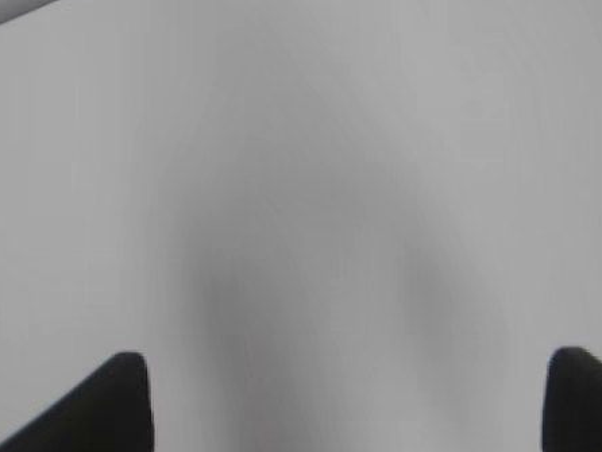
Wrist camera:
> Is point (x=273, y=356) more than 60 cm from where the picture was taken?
No.
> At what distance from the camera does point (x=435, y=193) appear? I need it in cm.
32.0 cm.
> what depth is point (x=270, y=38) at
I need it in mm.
355 mm.
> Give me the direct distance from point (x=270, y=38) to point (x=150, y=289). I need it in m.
0.147 m.
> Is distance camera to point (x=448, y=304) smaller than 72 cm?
Yes.
